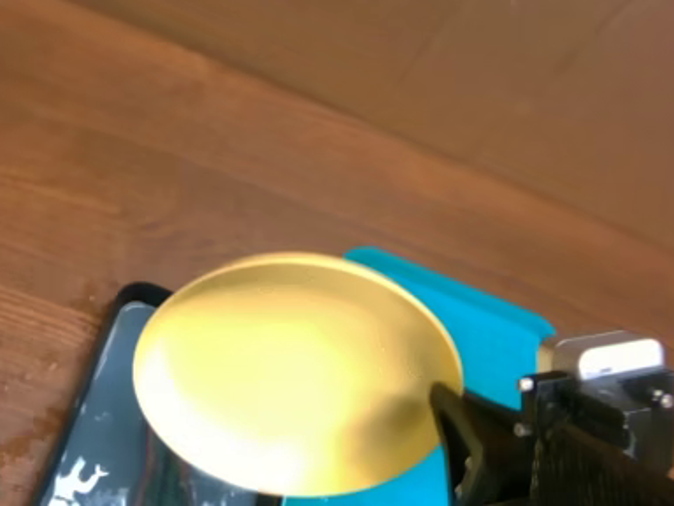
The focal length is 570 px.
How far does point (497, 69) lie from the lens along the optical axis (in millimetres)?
685

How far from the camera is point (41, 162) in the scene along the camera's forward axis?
1.812 feet

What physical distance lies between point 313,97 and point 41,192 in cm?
36.7

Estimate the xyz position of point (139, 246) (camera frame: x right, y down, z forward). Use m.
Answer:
(-0.201, -0.006, 0.559)

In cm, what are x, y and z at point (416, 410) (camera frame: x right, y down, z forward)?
(4.6, 9.3, 34.9)

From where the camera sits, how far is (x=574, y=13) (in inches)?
24.28

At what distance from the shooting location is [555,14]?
0.620 meters

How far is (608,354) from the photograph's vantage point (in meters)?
0.230

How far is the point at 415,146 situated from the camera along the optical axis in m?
0.790

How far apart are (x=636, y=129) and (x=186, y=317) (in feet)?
2.092

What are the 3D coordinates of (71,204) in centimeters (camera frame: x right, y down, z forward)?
(-26.9, -4.9, 54.7)

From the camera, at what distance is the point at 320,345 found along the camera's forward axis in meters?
0.326

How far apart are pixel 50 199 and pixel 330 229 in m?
0.309

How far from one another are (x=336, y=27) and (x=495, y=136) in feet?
0.840

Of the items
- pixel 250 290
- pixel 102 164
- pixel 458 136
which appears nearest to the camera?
pixel 250 290

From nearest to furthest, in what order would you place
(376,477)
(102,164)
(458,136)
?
(376,477) → (102,164) → (458,136)

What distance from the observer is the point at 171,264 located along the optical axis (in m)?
0.565

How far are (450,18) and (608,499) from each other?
630 millimetres

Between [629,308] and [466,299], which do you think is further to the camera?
[629,308]

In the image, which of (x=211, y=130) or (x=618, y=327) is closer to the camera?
(x=211, y=130)

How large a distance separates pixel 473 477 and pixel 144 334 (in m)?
0.180

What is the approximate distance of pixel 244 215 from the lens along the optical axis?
0.628 meters

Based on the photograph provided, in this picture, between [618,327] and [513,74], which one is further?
[618,327]
